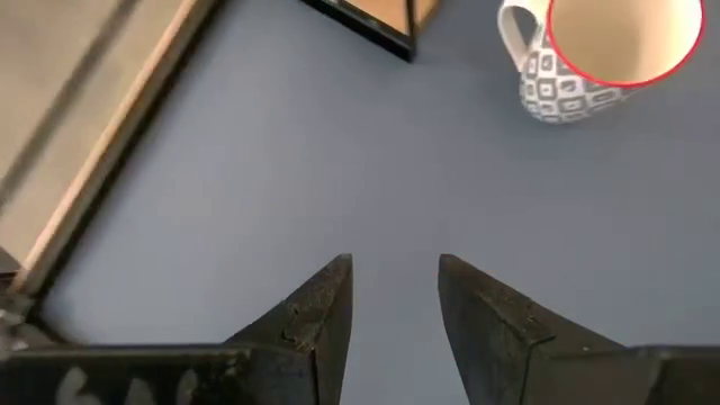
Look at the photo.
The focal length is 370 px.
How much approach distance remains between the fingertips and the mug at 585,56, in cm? 15.6cm.
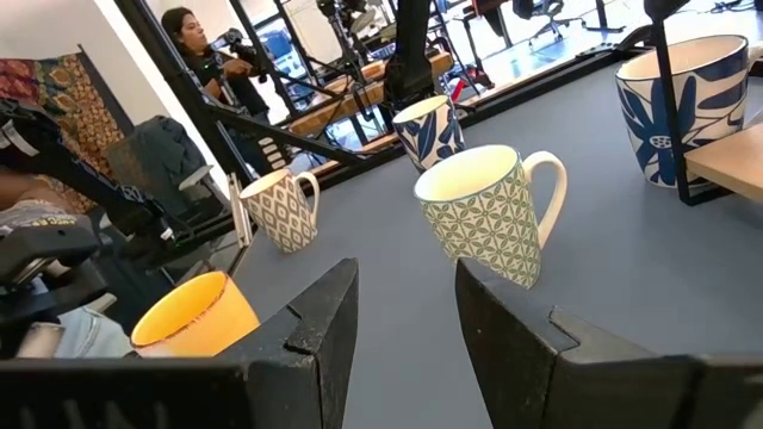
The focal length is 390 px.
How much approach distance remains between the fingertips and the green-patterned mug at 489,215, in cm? 15.8cm.
